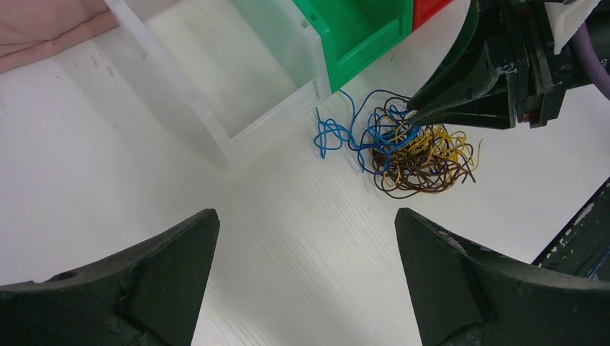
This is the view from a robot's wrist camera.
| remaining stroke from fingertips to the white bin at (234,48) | 22.3 cm |
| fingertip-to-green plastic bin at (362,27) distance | 28.8 cm |
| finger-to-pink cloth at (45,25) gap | 28.1 cm |
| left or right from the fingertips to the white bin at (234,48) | left |
